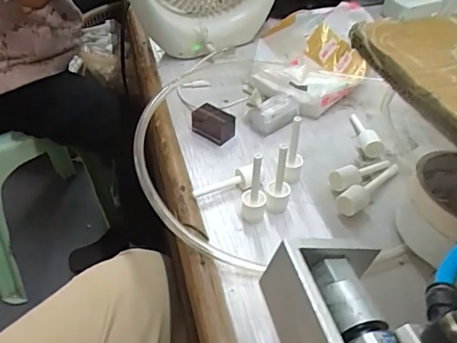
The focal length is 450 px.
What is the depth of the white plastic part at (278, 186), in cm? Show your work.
Endpoints: (279, 146), (283, 212)
Actual span ≈ 5.1 cm
Apparent span = √((283 − 279)² + (212 − 146)²) = 66 px
Distance from the camera = focal length × actual span ÷ apparent span = 450 × 5.1 ÷ 66 = 34.8 cm
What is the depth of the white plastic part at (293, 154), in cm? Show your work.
Endpoints: (301, 116), (290, 184)
Actual span ≈ 5.7 cm
Apparent span = √((301 − 290)² + (184 − 116)²) = 69 px
Distance from the camera = focal length × actual span ÷ apparent span = 450 × 5.7 ÷ 69 = 37.2 cm
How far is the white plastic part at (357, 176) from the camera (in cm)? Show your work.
Endpoints: (330, 187), (388, 161)
Actual span ≈ 5.5 cm
Apparent span = √((388 − 330)² + (187 − 161)²) = 64 px
Distance from the camera = focal length × actual span ÷ apparent span = 450 × 5.5 ÷ 64 = 38.7 cm
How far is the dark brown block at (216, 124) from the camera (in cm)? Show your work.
Endpoints: (191, 112), (234, 135)
Actual span ≈ 4.8 cm
Apparent span = √((234 − 191)² + (135 − 112)²) = 49 px
Distance from the camera = focal length × actual span ÷ apparent span = 450 × 4.8 ÷ 49 = 44.1 cm
